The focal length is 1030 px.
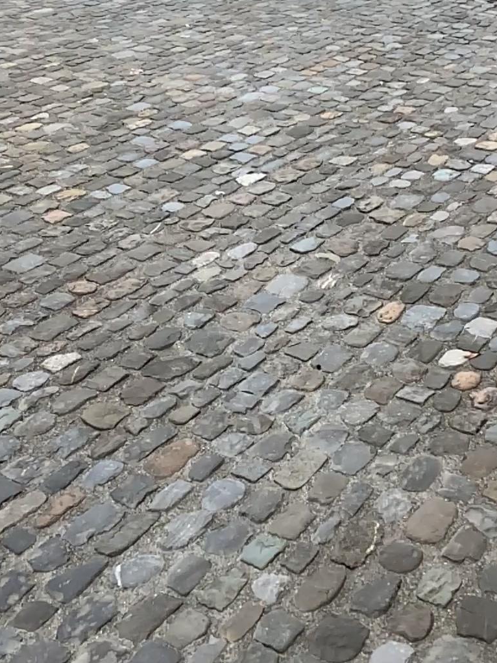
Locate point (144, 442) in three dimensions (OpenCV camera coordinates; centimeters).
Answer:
(-24, 26, 244)

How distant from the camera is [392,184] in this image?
3773 mm

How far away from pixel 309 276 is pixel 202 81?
2063 millimetres

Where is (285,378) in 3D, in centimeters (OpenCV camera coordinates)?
(10, 12, 266)

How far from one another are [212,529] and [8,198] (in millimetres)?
1993

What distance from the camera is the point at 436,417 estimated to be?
98.3 inches

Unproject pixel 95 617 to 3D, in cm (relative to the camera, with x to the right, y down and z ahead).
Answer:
(-28, 53, 196)

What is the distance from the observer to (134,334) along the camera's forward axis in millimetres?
2881

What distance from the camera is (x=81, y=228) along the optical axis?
3.52 meters

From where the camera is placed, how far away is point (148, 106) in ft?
15.1

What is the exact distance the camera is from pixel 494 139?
4151mm

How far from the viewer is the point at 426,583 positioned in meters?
2.01

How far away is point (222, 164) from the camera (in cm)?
398

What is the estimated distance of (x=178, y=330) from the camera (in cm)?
290
